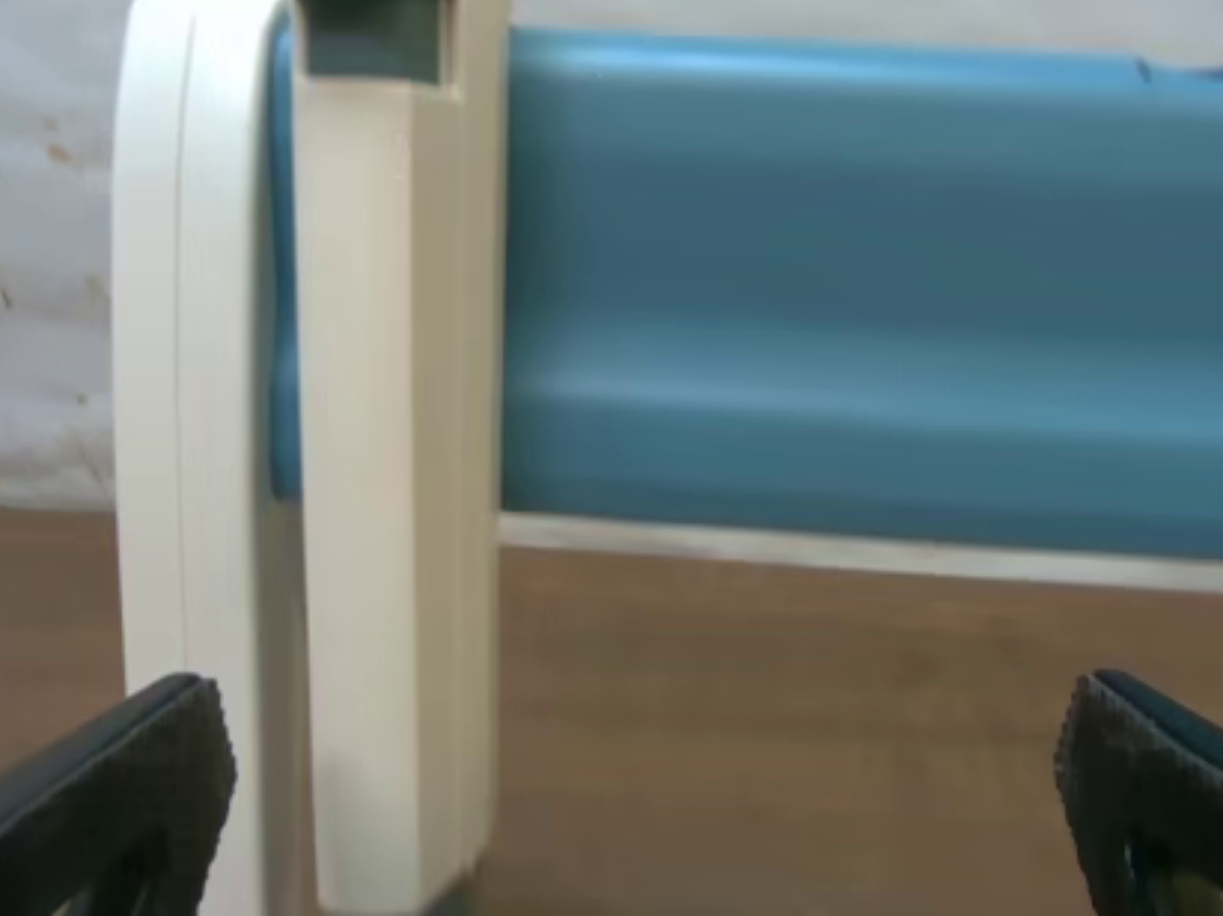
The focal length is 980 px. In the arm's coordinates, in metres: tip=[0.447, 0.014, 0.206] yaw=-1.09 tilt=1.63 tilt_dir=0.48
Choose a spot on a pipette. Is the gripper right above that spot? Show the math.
Pipette: pixel (403, 441)
Going straight down, the gripper lands: below the image
Error right in the image ≈ -0.032 m
Error up in the image ≈ 0.030 m
Image right, in the arm's axes = (cos(yaw), sin(yaw)) = (cos(-1.09), sin(-1.09)) = (0.462, -0.887)
Image up, in the arm's axes = (-sin(yaw), cos(yaw)) = (0.887, 0.462)
Move = error right * image right + error up * image up = -0.032 * (0.462, -0.887) + 0.030 * (0.887, 0.462) = (0.012, 0.042) m
Target = tip + move = (0.447, 0.014) + (0.012, 0.042) = (0.459, 0.056) m
Distance to move = sqrt(0.012^2 + 0.042^2) = 0.044 m
Lined up (within 0.02 m)? 0.044 >= 0.02, so no
